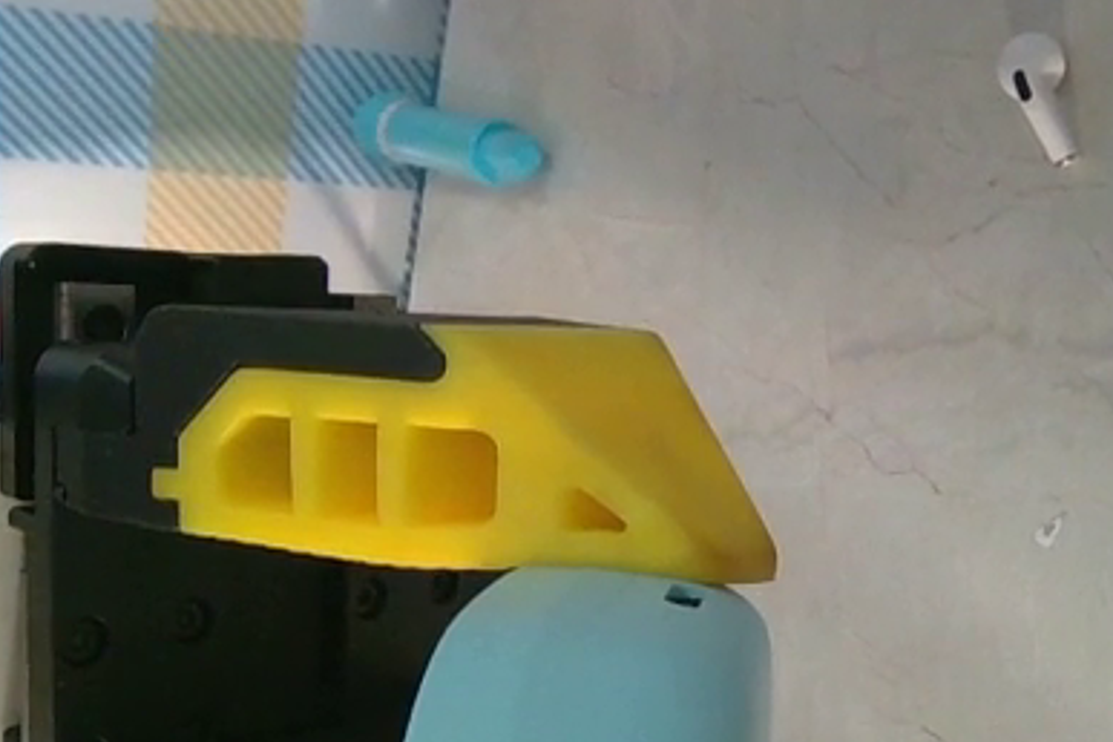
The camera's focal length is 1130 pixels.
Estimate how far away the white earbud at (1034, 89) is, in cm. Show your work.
True size ~ 2.9 cm
Endpoints: (1027, 32), (1042, 149)
Apparent size = sqrt((1042 - 1027)**2 + (149 - 32)**2) = 118 px
Depth = focal length * true size / apparent size = 1130 * 2.9 / 118 = 27.8 cm
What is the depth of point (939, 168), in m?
0.305
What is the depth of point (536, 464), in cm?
11.0
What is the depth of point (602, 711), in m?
0.081
